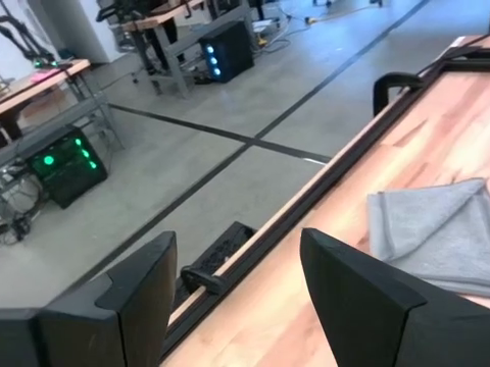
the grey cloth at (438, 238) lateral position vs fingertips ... 28 cm right
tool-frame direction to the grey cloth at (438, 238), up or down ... down
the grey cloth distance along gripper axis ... 27 cm
